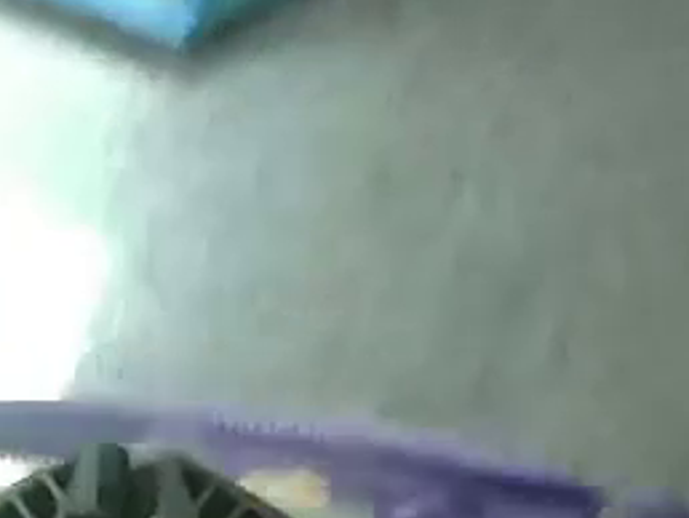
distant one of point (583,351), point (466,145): point (466,145)
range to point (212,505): 12.2 cm
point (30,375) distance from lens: 41.8 cm
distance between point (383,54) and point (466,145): 7.1 cm
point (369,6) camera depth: 52.8 cm
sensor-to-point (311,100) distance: 49.2 cm
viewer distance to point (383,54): 50.1 cm
